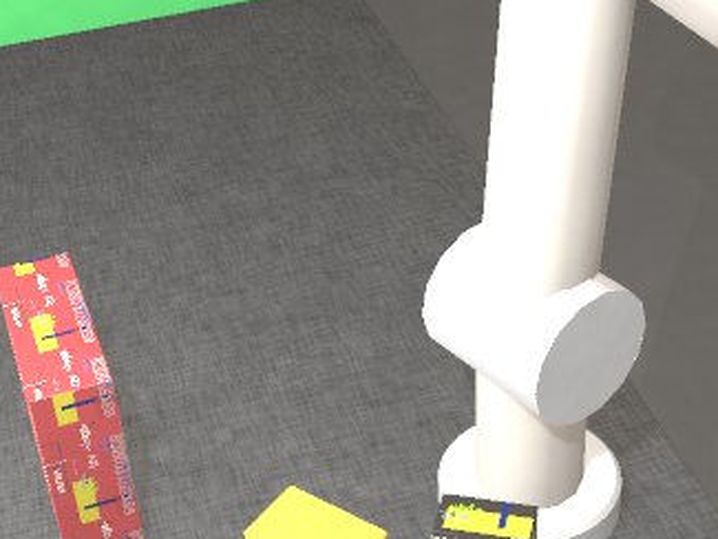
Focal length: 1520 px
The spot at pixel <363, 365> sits 1319 millimetres from the camera.
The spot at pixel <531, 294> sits 1008 millimetres from the camera.
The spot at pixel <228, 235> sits 1487 millimetres from the camera.
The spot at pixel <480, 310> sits 1033 millimetres from the camera.
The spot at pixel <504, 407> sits 1072 millimetres from the camera.
